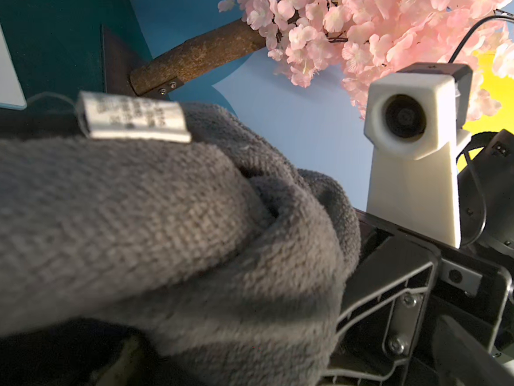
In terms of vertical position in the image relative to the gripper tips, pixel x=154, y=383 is further down.
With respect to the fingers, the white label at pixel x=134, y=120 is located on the left.
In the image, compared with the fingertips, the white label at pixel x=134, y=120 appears higher.
